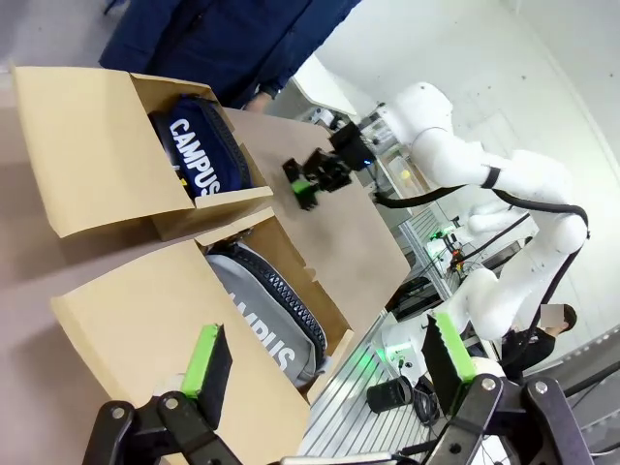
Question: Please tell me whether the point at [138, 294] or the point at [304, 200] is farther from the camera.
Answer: point at [304, 200]

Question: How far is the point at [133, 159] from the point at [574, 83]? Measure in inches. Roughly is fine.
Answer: 149

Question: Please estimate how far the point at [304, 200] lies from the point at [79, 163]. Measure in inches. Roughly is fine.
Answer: 21

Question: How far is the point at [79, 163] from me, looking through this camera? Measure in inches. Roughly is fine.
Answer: 12

